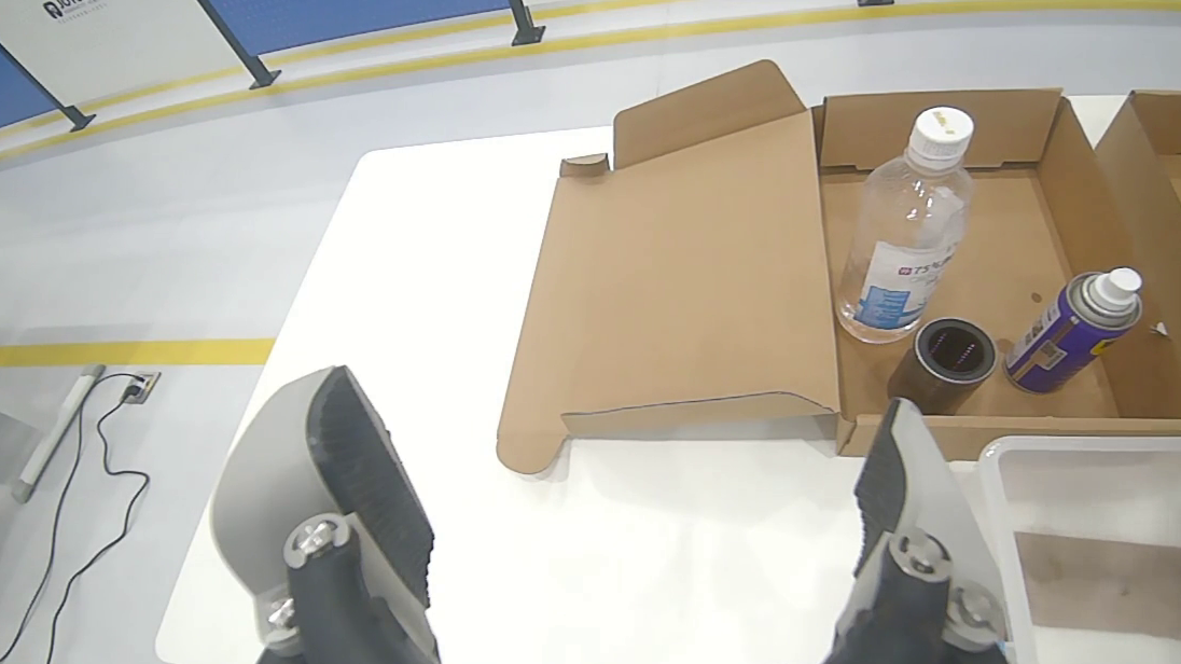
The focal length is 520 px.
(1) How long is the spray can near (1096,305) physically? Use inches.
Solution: 4.4 inches
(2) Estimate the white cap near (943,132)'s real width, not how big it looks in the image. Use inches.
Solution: 1.2 inches
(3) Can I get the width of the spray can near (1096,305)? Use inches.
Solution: 1.7 inches
